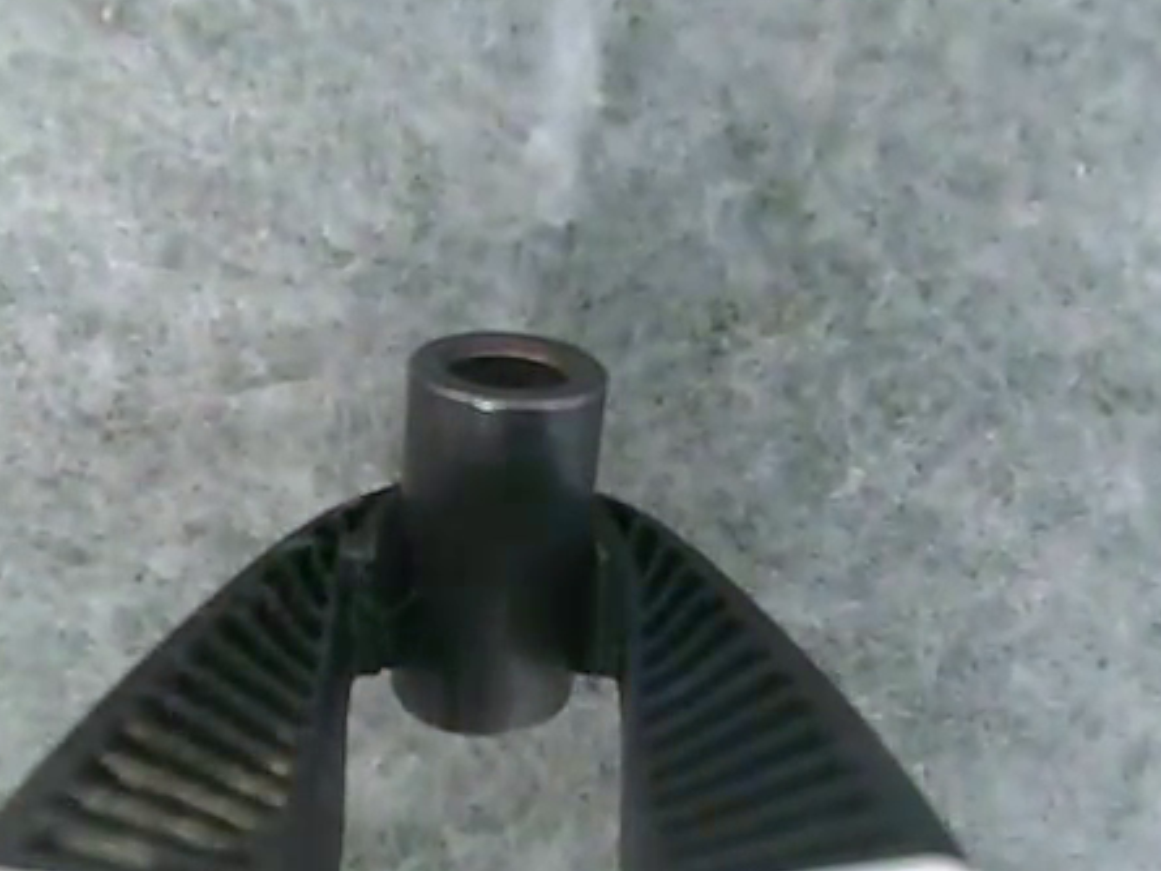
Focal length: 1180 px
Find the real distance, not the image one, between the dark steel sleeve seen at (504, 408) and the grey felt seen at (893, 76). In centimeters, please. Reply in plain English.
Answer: Roughly 6.9cm.
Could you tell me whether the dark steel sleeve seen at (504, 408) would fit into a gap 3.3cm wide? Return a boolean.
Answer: true
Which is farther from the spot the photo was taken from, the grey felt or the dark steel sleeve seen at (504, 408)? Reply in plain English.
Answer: That would be the grey felt.
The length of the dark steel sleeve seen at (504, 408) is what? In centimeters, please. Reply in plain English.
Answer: Around 4.0cm long.
